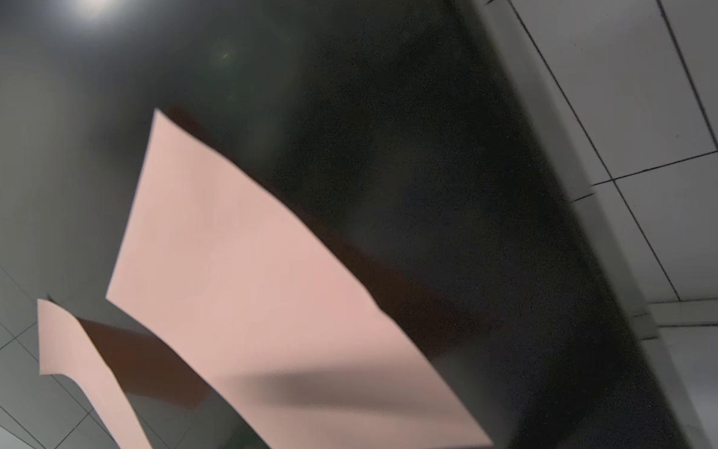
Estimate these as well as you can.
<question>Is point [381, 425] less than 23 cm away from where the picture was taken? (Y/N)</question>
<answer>Y</answer>
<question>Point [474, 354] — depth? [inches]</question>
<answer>3.0 in</answer>
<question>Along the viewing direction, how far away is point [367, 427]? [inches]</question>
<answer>4.2 in</answer>
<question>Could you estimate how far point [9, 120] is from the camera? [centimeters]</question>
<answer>8.1 cm</answer>
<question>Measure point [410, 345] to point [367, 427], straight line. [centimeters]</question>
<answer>4.1 cm</answer>
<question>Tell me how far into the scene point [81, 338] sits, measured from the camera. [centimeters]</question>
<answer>13.8 cm</answer>
